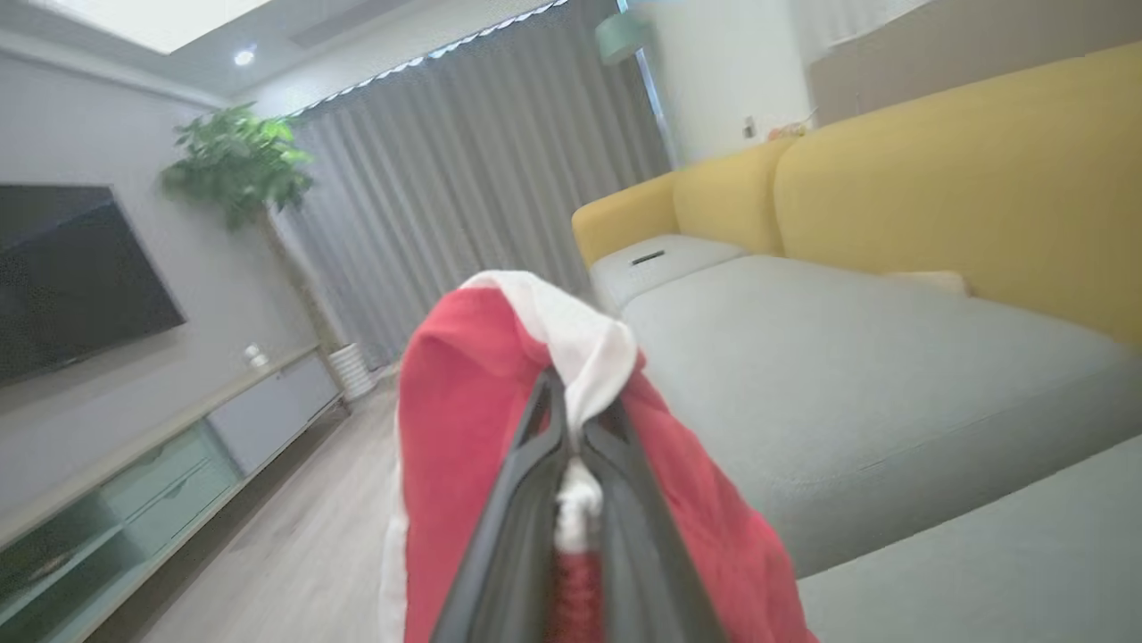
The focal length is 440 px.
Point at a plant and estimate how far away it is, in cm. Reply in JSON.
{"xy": [235, 172], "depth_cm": 258.7}
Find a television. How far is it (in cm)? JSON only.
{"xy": [85, 297], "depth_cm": 171.5}
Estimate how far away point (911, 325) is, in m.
0.720
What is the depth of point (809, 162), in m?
1.239
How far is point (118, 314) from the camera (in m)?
1.838
